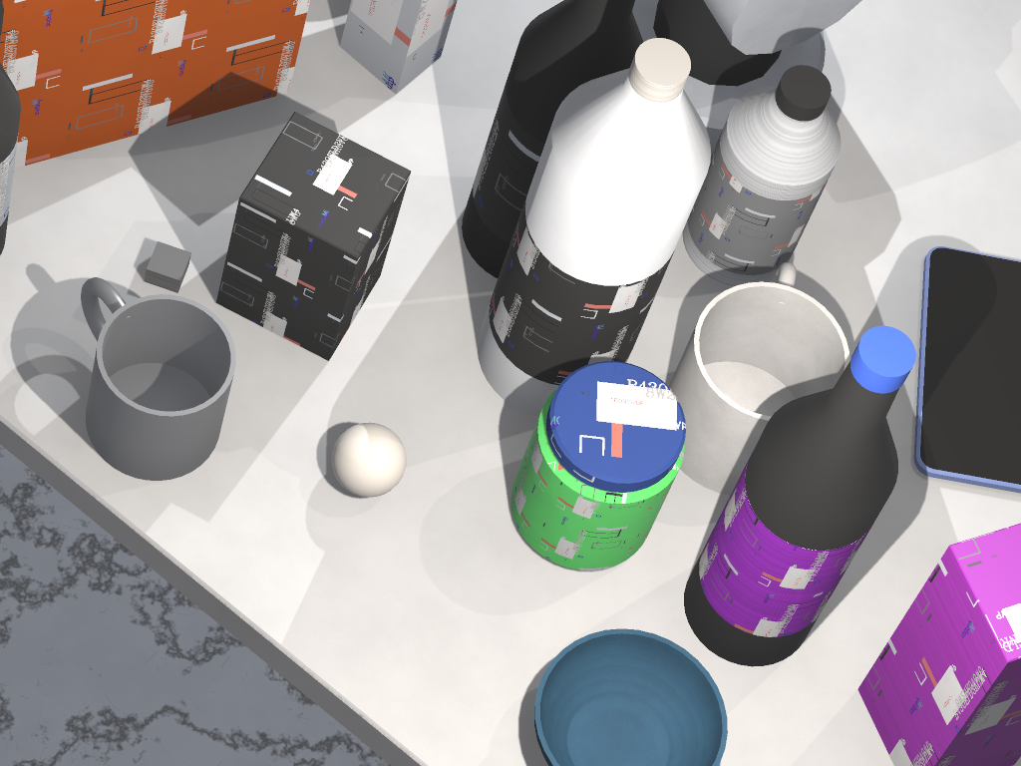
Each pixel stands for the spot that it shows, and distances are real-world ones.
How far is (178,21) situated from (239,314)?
0.578ft

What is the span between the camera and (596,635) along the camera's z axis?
204.0cm

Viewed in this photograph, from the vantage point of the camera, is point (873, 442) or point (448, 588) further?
point (448, 588)

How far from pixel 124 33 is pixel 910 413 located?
52.2 cm

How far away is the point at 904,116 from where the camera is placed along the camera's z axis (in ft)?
7.56

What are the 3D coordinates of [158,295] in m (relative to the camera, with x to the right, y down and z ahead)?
(-0.198, -0.049, 2.052)

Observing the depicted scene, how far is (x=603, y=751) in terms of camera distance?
6.715 feet

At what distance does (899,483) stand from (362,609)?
1.113 ft

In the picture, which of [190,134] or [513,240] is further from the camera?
[190,134]

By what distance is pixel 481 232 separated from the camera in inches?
85.40

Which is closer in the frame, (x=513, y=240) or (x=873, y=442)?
(x=873, y=442)

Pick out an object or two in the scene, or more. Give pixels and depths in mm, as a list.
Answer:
- bottle (801, 510): 1934 mm

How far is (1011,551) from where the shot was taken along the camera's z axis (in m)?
1.94

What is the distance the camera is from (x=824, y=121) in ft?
6.93

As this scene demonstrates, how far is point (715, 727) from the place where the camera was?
203.6 cm

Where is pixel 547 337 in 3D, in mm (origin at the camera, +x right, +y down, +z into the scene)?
(21, -26, 2075)

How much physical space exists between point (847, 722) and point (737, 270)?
291 mm

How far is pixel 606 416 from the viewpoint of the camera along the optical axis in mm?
2029
